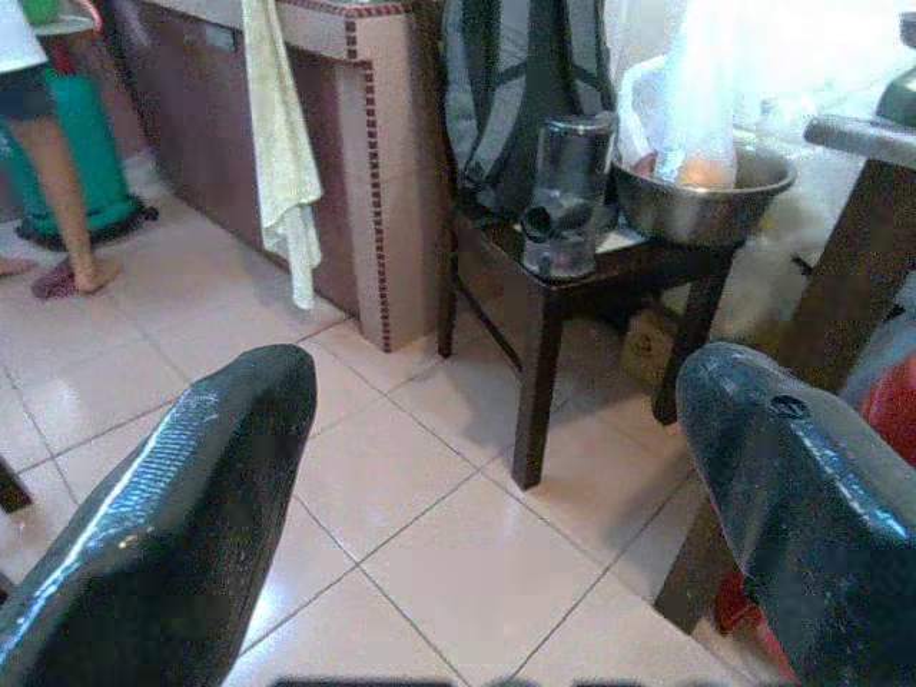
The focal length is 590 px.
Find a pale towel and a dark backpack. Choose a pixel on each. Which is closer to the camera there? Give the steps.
Pale towel: pixel (281, 143), depth: about 108.1 cm
Dark backpack: pixel (521, 88), depth: about 87.0 cm
Comparison: 87.0 < 108.1
Closer to the camera: dark backpack
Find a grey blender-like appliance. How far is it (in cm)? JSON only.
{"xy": [566, 215], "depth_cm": 73.7}
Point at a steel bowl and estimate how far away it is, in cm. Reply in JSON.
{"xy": [703, 195], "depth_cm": 82.1}
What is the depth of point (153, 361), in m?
1.197
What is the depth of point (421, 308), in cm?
125.1
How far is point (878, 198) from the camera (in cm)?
44.7
